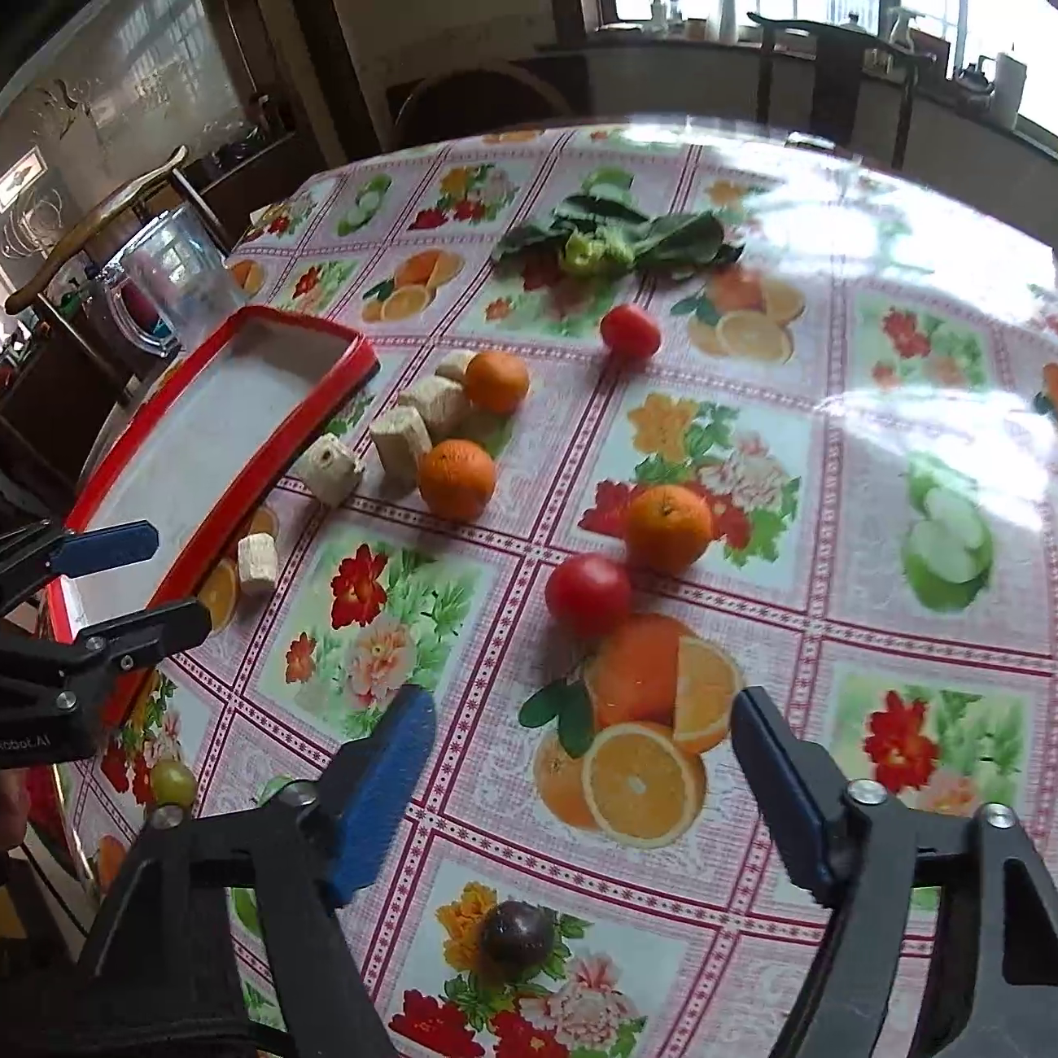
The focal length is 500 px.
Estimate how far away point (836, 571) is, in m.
0.198
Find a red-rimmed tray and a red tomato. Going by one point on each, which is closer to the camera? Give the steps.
Red-rimmed tray: at (268, 380), depth ≈ 30.7 cm
Red tomato: at (589, 592), depth ≈ 18.4 cm
Comparison: 18.4 < 30.7
Answer: red tomato
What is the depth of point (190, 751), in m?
0.193
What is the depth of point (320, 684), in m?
0.204
